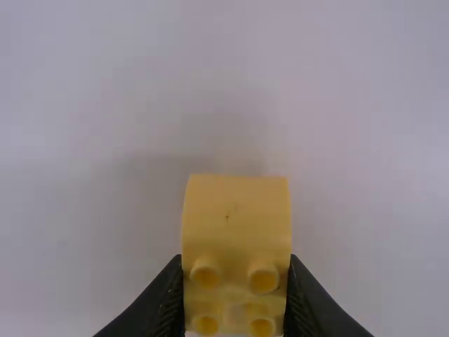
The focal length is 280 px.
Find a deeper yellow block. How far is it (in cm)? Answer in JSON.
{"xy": [236, 217], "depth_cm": 8.2}
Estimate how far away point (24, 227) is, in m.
0.12
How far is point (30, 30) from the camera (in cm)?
10.6
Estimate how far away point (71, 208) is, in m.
0.12
